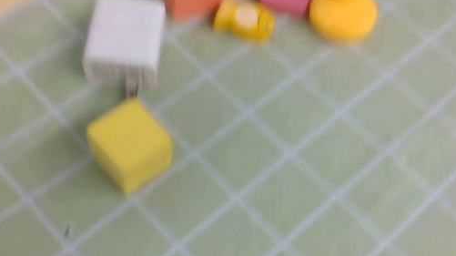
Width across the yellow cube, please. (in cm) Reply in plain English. In reality, the yellow cube is 4.5 centimeters wide.
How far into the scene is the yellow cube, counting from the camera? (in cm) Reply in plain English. From the lens, the yellow cube is about 32.8 centimeters away.
